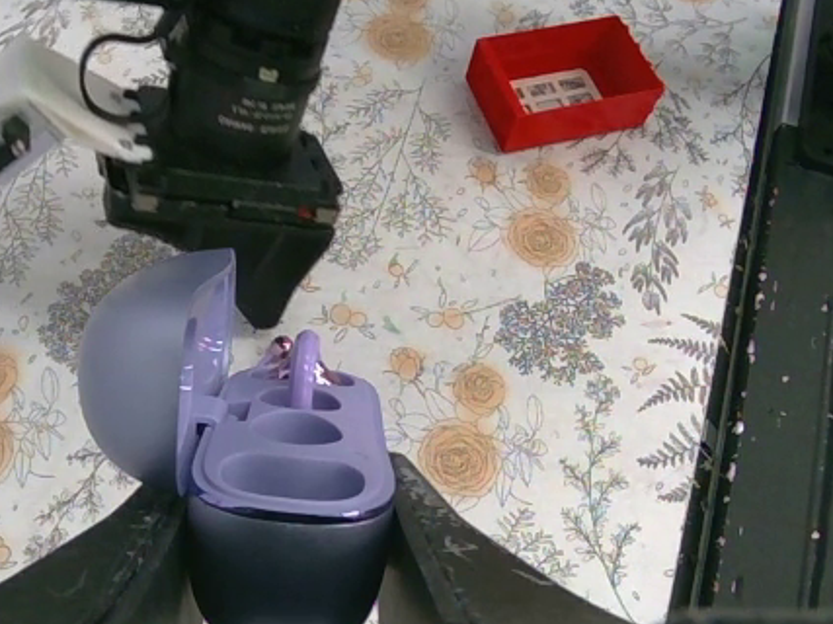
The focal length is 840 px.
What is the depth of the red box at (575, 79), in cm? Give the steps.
Actual size ≈ 10.9 cm
Endpoints: (474, 99), (650, 65)
Size in pixels = √((650 - 474)² + (99 - 65)²) = 179 px
Depth = focal length · actual size / size in pixels = 840 · 10.9 / 179 = 51.2 cm
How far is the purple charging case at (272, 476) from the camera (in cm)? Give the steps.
Actual size ≈ 5.7 cm
Endpoints: (145, 269), (362, 621)
Size in pixels = √((362 - 145)² + (621 - 269)²) = 414 px
Depth = focal length · actual size / size in pixels = 840 · 5.7 / 414 = 11.6 cm
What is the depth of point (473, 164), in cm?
50.2
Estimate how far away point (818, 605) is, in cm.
39.2
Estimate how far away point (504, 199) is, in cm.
49.1
